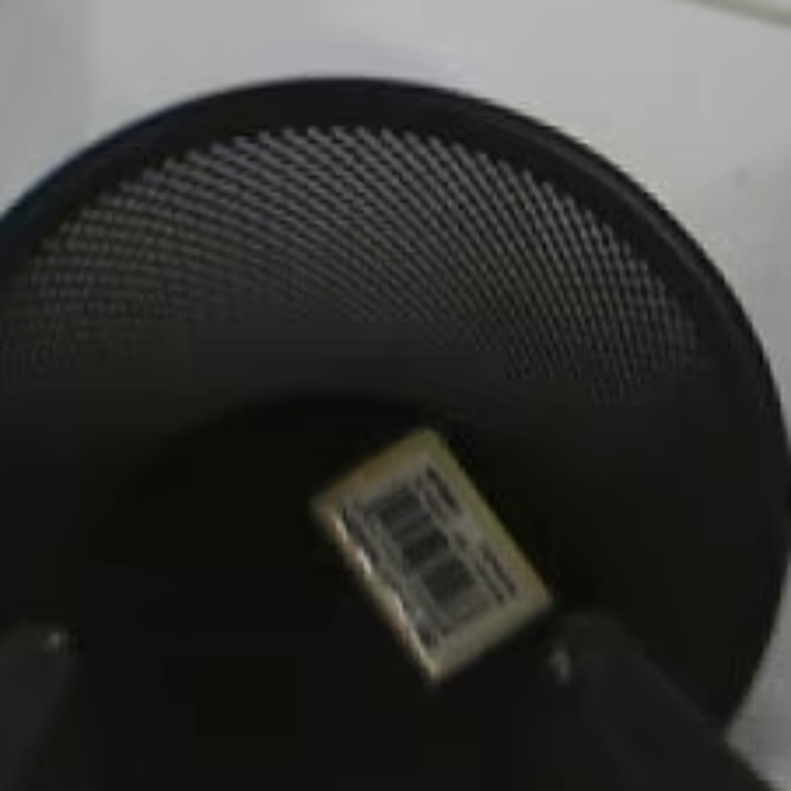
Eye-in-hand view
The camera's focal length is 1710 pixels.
**Find the depth of the eraser. Use inches. A rough figure will do.**
about 10 inches

